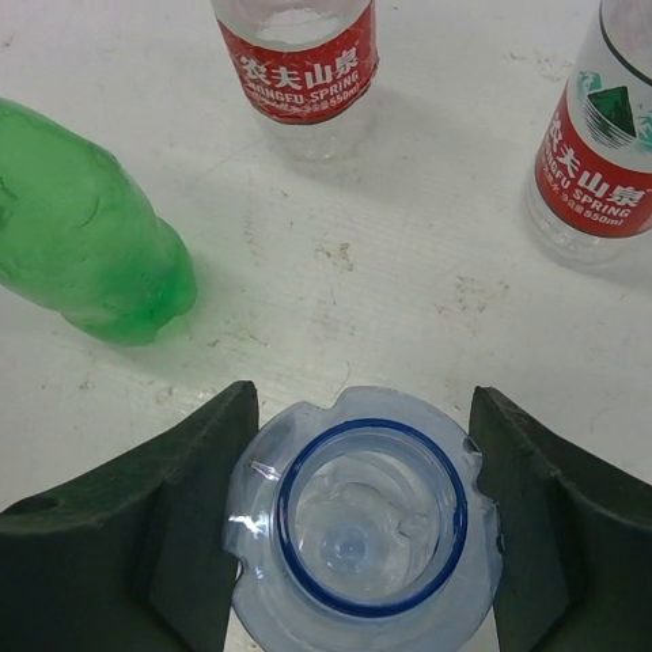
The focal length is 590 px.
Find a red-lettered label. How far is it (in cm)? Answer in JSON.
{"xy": [302, 84], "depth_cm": 24.3}
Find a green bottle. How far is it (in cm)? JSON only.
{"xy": [38, 211], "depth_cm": 17.4}
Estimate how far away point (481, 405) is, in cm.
13.8
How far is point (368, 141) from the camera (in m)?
0.31
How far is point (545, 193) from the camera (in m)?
0.26
